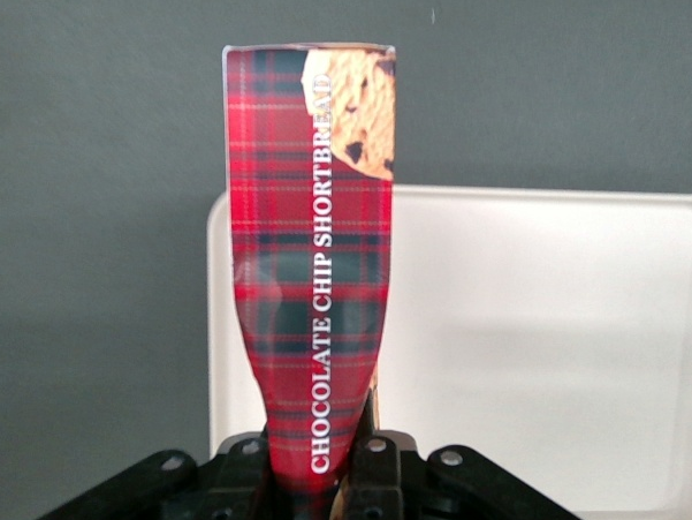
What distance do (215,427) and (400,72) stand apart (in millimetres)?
294

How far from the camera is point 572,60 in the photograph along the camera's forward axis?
31.8 centimetres

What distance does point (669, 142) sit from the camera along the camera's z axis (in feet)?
1.073

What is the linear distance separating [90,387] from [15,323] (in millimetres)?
70

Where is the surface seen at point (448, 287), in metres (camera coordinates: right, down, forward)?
(0.077, 0.021, 0.334)

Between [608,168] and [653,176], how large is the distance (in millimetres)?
36

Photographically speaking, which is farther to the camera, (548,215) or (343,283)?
(548,215)

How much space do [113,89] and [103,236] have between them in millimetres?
103

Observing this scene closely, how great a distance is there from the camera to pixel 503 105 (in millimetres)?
321

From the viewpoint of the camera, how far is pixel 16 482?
34.2cm

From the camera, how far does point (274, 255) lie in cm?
10.8

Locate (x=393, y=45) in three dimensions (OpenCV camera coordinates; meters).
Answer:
(0.033, -0.151, 0.313)

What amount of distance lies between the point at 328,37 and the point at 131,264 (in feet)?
0.701

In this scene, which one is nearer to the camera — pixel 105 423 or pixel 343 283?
pixel 343 283

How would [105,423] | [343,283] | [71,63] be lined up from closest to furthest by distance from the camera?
[343,283] < [71,63] < [105,423]

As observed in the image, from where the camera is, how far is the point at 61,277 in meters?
0.324

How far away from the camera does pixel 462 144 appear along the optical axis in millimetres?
323

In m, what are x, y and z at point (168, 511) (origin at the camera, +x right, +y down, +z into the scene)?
(-0.041, 0.059, 0.104)

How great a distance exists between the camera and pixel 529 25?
314mm

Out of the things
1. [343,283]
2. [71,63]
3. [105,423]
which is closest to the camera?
[343,283]

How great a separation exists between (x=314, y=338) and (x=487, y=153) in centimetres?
26.1

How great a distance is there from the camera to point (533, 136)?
0.324 m

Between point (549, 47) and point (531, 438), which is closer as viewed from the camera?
point (549, 47)
